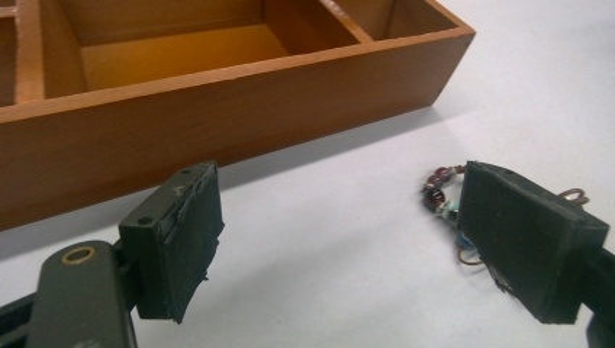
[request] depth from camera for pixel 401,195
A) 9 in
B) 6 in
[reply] B
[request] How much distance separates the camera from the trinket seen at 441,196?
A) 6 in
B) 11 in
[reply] A
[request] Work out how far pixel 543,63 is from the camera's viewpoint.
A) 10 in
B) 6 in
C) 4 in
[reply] A
